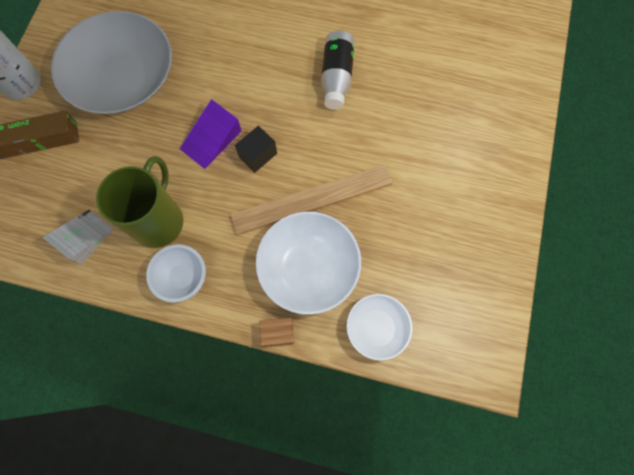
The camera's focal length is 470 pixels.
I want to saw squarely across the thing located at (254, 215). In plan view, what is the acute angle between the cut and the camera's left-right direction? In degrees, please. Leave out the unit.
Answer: 71
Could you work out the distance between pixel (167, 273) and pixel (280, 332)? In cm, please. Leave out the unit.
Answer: 19
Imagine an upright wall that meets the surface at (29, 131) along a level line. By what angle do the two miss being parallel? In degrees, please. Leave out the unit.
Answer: 90
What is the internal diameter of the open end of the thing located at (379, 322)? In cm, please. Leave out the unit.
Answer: 8
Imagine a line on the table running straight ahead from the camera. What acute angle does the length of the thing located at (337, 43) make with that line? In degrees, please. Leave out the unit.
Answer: 6
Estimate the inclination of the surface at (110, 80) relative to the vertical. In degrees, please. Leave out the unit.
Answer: 90
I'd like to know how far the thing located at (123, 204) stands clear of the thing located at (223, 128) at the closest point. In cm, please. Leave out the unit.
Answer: 6
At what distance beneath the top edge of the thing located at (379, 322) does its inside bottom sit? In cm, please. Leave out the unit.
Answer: 3
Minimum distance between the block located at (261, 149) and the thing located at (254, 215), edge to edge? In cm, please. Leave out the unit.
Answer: 6
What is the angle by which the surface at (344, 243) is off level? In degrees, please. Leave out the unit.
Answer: 54
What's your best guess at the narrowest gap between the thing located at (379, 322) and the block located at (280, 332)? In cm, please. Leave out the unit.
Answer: 7
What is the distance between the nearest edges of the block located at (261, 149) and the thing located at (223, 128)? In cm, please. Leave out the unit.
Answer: 3
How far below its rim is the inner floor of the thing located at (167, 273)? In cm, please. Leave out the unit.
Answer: 3
